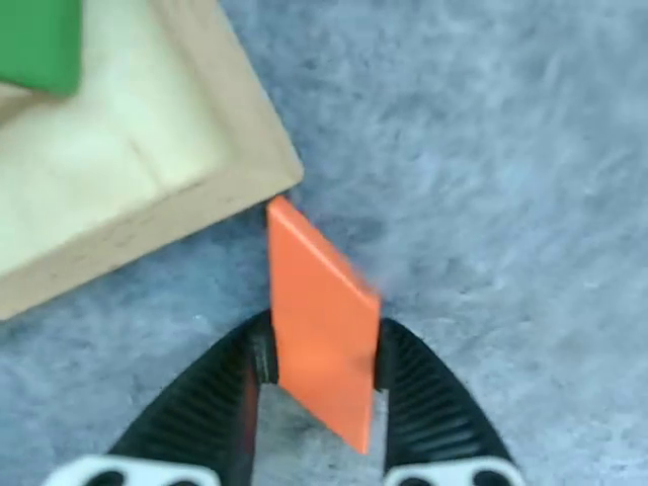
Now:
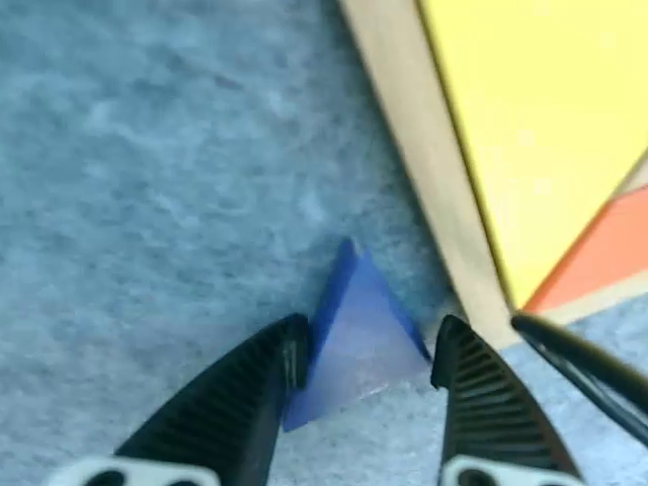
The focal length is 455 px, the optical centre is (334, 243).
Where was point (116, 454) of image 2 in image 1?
on the gripper
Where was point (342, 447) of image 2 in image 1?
out of view
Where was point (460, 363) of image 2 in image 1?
on the gripper
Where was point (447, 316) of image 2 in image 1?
on the gripper
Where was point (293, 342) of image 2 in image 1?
on the gripper
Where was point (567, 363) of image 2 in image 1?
on the gripper
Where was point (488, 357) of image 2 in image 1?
on the gripper
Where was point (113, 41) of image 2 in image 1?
out of view
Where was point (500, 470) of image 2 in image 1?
on the gripper
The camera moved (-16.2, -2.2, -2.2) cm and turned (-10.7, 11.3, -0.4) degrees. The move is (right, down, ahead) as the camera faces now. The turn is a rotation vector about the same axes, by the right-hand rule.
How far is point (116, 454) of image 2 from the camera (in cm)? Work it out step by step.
Match in image 1: it moves with the camera, so can't triangulate
Estimated depth ≈ 7.7 cm
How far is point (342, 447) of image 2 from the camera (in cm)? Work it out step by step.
Match in image 1: out of view, so can't triangulate
Estimated depth ≈ 15.4 cm
